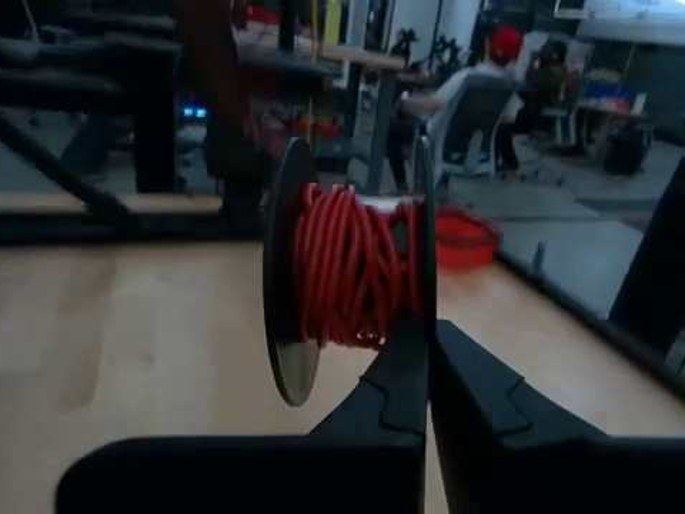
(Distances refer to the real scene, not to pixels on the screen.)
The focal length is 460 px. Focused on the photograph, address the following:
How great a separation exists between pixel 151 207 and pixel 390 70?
2244mm

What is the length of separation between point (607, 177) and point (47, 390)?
5.727 metres

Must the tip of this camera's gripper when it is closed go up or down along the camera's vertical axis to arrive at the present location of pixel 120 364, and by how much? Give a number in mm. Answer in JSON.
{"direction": "down", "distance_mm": 71}

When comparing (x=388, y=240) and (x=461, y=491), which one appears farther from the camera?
(x=388, y=240)

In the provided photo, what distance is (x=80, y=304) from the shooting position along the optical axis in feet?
1.562

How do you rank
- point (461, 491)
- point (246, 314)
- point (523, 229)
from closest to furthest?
point (461, 491) < point (246, 314) < point (523, 229)

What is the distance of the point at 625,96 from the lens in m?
4.814

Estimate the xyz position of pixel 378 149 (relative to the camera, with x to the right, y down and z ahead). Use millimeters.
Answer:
(230, -665, 2873)

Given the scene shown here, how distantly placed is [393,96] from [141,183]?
6.639 ft

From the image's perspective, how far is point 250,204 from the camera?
2.095 ft

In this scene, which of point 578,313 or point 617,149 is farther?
point 617,149

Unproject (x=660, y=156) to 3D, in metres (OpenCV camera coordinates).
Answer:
(3.629, -1.154, 4.992)

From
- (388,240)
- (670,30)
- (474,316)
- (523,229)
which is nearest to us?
(388,240)

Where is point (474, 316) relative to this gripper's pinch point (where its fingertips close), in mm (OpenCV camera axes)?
(138, 51, 435)

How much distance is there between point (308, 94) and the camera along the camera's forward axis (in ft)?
3.442

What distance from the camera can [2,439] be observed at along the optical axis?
326 millimetres

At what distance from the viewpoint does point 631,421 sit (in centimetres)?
40.2

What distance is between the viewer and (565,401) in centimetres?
41.8

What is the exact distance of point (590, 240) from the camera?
3417 mm

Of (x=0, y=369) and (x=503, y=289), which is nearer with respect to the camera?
(x=0, y=369)

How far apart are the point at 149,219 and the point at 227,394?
0.333 metres

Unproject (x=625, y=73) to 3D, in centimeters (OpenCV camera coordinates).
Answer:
(308.6, -200.3, 479.5)

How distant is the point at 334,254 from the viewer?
0.114 meters

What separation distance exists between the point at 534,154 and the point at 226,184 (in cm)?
525.0

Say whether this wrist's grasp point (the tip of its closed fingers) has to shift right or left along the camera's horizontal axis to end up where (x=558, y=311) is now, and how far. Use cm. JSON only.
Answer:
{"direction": "right", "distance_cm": 26.0}

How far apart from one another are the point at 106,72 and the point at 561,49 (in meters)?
5.007

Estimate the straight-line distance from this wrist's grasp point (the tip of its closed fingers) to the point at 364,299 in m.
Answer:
0.018
